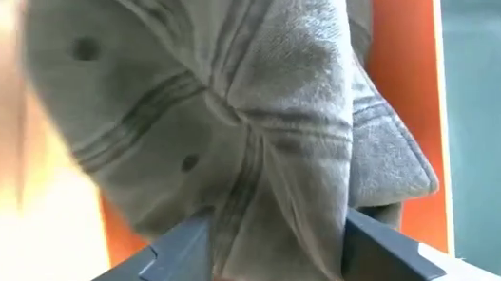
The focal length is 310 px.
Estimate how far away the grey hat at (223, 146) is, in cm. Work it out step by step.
Actual span ≈ 12.5 cm
Endpoints: (68, 146), (417, 146)
Span in the image = 417 - 68 = 349 px
Depth = focal length · actual span / span in the image = 310 · 12.5 / 349 = 11.1 cm
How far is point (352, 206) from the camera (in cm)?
10.0
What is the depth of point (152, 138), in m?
0.116
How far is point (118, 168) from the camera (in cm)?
11.7
